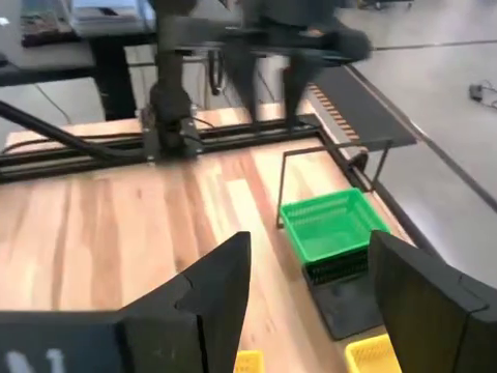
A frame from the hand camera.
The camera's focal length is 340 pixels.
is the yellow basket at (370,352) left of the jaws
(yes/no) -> no
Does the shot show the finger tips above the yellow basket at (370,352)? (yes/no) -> Yes.
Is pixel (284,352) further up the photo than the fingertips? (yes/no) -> No.
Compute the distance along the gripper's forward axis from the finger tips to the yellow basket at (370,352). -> Looks like 0.211 m.
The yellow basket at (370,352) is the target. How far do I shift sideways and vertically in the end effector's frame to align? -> Move 0.099 m right and 0.271 m down.
